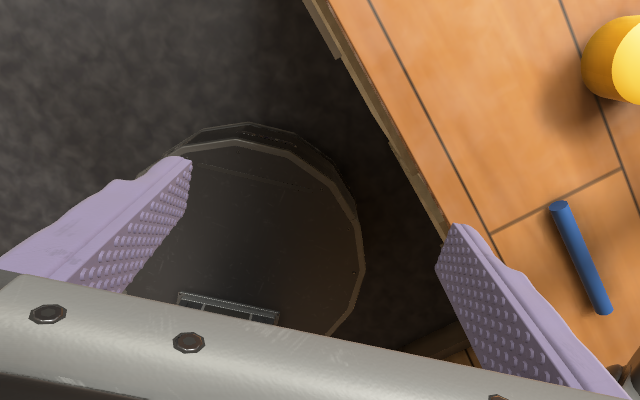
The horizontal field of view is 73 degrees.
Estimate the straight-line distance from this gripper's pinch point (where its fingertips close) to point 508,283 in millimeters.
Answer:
79

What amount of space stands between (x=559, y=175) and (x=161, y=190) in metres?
0.404

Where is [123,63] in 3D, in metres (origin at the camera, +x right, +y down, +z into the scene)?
(-0.492, -0.342, 1.092)

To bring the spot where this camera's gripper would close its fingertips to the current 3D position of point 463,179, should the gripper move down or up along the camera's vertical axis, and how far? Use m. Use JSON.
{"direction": "up", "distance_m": 0.028}

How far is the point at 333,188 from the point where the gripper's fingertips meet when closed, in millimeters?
757

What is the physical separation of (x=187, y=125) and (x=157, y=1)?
0.984ft

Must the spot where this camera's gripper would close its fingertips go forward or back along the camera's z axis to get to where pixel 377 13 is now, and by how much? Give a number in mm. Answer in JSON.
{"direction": "forward", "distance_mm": 191}

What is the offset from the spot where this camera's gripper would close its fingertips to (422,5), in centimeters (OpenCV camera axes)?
(8.9, -17.4, 18.9)

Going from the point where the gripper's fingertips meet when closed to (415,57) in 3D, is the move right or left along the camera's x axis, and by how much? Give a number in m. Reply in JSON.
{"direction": "right", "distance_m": 0.086}

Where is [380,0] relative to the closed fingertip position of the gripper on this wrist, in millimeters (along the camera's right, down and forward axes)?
(52, -178, 188)

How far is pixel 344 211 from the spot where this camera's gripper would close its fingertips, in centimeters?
77.6

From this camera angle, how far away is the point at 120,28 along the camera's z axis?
1.063m

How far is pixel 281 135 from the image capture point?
103.8 cm

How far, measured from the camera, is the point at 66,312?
0.213 feet

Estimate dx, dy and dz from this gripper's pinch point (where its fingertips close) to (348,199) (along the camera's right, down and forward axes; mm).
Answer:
(68, -9, 840)

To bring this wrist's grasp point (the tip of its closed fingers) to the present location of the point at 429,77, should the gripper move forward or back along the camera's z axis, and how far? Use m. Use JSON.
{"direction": "forward", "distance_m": 0.210}

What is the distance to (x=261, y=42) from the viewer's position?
3.519ft

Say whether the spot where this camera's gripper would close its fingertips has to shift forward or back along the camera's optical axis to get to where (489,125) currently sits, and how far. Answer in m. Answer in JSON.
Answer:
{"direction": "forward", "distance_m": 0.225}

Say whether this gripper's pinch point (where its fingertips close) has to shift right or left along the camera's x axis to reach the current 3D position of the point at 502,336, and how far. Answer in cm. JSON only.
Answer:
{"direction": "right", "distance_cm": 5.4}

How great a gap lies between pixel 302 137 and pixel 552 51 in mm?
809
